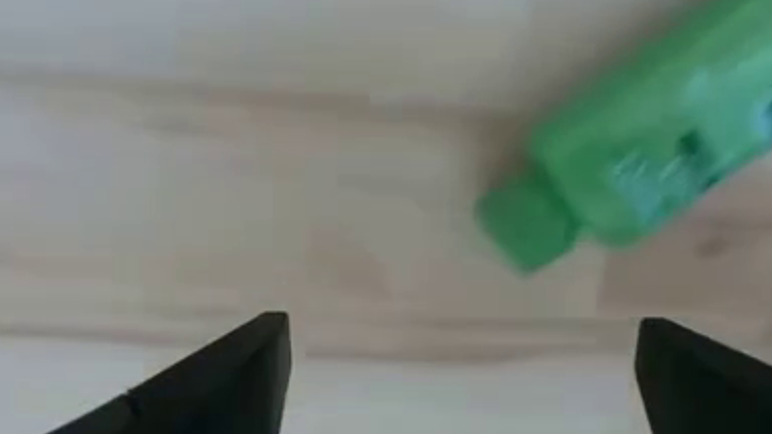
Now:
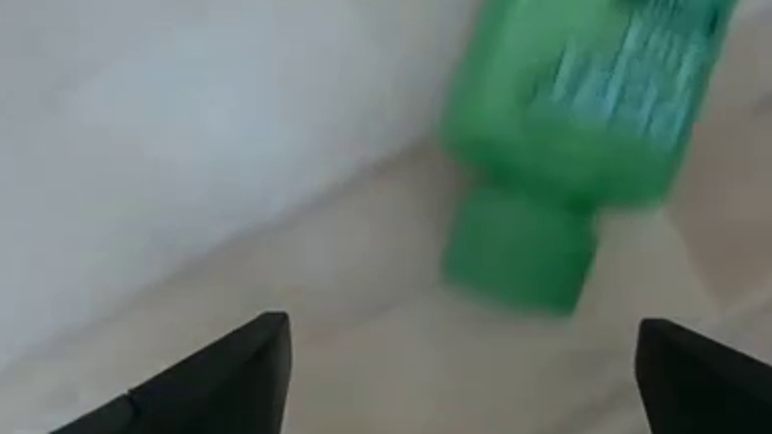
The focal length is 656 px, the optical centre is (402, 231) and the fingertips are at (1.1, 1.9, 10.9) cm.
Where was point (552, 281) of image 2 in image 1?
[533, 253]
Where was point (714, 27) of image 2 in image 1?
[707, 186]
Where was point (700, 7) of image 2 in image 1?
[709, 172]
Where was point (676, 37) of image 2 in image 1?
[689, 180]
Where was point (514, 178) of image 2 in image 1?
[547, 189]
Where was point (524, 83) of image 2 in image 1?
[593, 148]
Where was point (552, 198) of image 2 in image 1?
[563, 212]
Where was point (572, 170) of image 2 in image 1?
[588, 211]
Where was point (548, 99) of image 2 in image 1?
[610, 169]
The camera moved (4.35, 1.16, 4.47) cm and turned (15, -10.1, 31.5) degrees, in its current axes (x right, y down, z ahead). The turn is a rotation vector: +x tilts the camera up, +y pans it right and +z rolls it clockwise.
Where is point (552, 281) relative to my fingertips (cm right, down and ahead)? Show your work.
In image 1: (533, 253)
Lens distortion: small
Without the rotation = (533, 253) rotated by (-15, 10.1, -31.5) degrees = (699, 315)
Shift in x = 699 - 552 = 147 px
Pixels from centre = 699 - 402 = 297 px
Depth = (focal length · move right - pixels from centre · move ahead) / shift = (656 · 4.35 - 297 · 4.47) / 147 = (2853.6 - 1327.59) / 147 = 1526.01 / 147 = 10.4 cm
Right of the camera = (x - centre x) · depth / focal length = (552 - 402) · 10.4 / 656 = 2.4 cm
Down from the camera = (y - centre y) · depth / focal length = (281 - 231) · 10.4 / 656 = 0.8 cm
From the fingertips = (right, down, depth) - fingertips = (2.4, 0.8, 10.4) - (1.1, 1.9, 10.9) = (1.3, -1.1, -0.5) cm
Would closing now pinch that exact spot? maybe
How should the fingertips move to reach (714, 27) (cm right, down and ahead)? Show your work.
In image 1: (707, 186)
Lens distortion: small
Without the rotation = (707, 186) rotated by (-15, 10.1, -31.5) degrees = (820, 155)
Shift in y = 155 - 27 = 128 px
Pixels from centre = 155 - 231 = -76 px
Depth = (focal length · move down - pixels from centre · move ahead) / shift = (656 · 1.16 - (-76) · 4.47) / 128 = (760.96 - (-339.72)) / 128 = 1100.68 / 128 = 8.6 cm
Right of the camera = (x - centre x) · depth / focal length = (714 - 402) · 8.6 / 656 = 4.1 cm
Down from the camera = (y - centre y) · depth / focal length = (27 - 231) · 8.6 / 656 = -2.7 cm
From the fingertips = (right, down, depth) - fingertips = (4.1, -2.7, 8.6) - (1.1, 1.9, 10.9) = (3.0, -4.6, -2.3) cm
Would closing now pinch that exact spot? no
